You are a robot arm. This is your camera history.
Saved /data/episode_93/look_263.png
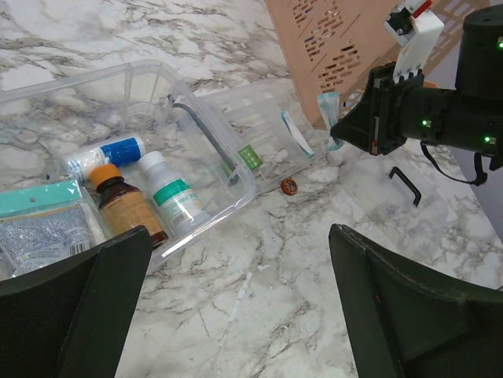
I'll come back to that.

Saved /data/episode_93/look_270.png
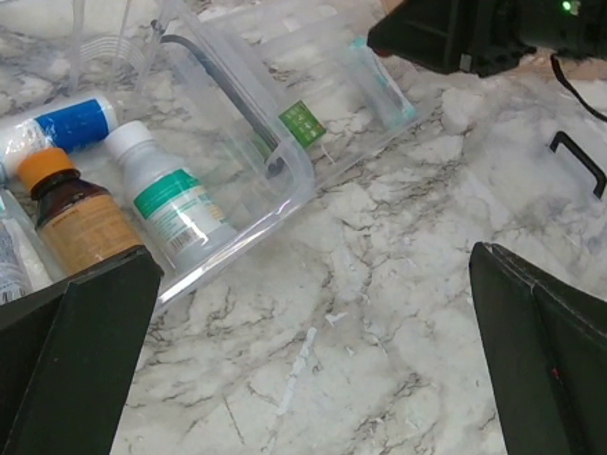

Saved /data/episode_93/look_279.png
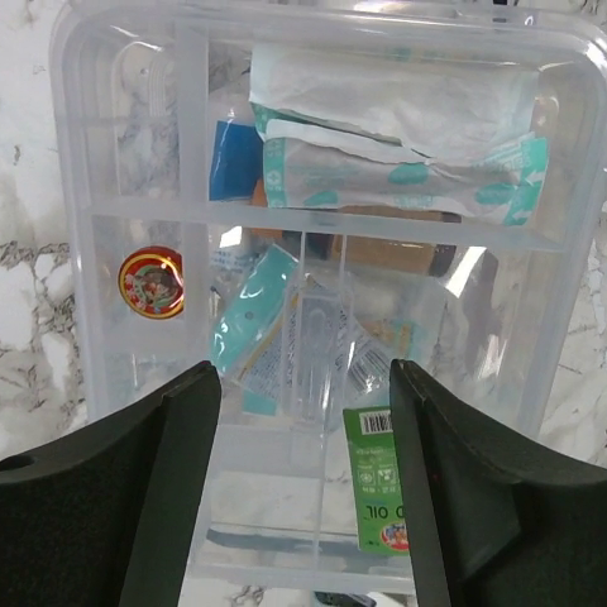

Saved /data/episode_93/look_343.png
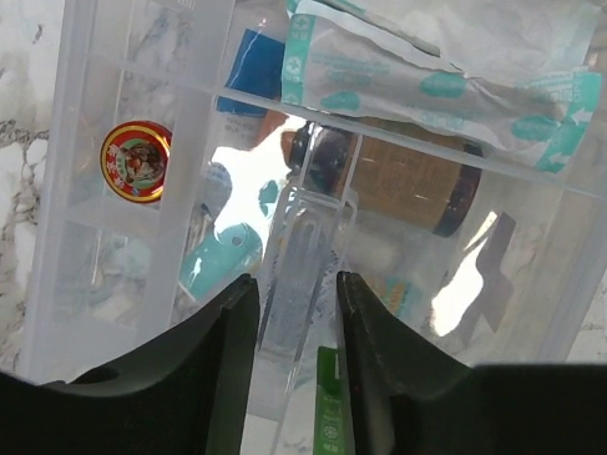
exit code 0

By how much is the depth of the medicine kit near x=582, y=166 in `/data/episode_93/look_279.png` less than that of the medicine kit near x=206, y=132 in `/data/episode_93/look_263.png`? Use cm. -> 20.5 cm.
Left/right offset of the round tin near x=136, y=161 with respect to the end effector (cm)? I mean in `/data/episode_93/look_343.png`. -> 4.9 cm to the left.
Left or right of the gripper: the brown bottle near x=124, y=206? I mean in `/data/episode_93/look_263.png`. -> Left.
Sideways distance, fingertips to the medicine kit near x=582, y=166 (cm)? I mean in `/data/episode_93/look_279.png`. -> 8.2 cm to the right.
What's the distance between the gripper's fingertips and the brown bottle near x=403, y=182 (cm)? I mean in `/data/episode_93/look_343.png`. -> 10.6 cm.
